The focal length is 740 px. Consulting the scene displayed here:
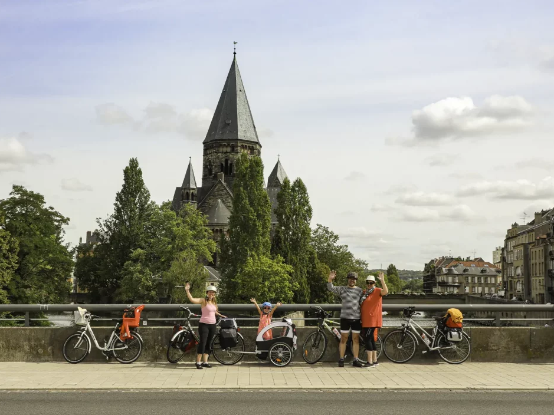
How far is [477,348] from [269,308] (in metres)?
4.34

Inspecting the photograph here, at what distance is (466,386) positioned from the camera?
39.2 feet

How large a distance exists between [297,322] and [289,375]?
15.2 meters

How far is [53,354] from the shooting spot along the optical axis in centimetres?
1491

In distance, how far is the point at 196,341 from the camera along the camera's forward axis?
47.1 feet

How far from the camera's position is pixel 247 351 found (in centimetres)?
1477

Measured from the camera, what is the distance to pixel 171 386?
38.8 feet

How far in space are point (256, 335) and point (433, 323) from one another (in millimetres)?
4394

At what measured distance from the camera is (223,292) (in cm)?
7310

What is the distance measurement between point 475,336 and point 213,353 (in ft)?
17.4

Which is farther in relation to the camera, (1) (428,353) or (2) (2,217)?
(2) (2,217)

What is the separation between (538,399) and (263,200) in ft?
213

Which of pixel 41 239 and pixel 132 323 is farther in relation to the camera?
pixel 41 239

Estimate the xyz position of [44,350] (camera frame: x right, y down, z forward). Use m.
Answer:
(-4.71, 2.90, 14.90)

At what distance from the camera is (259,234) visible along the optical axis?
73492 mm

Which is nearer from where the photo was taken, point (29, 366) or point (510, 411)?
point (510, 411)

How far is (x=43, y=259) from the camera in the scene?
61625 millimetres

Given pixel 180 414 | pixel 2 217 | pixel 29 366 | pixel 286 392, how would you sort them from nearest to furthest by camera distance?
pixel 180 414 < pixel 286 392 < pixel 29 366 < pixel 2 217

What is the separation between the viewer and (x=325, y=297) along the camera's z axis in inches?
3047

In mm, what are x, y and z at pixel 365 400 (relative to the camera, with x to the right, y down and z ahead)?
(1284, 2808, 10866)

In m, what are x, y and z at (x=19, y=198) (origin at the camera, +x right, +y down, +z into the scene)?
(-22.22, -0.73, 63.27)

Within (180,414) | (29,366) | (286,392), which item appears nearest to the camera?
(180,414)

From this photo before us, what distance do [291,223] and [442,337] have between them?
6362 cm
